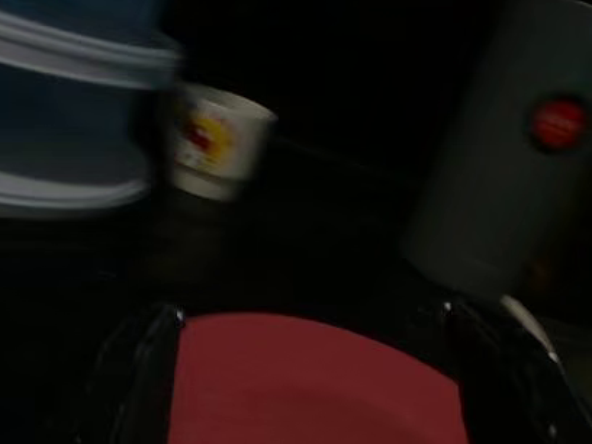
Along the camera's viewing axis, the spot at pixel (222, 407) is 10.8 in out.
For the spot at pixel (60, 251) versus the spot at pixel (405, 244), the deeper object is the spot at pixel (405, 244).
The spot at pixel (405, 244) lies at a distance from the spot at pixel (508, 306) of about 4.7 in.
